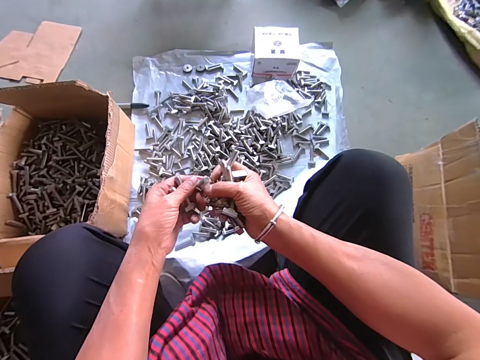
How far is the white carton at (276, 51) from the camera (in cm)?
81.1
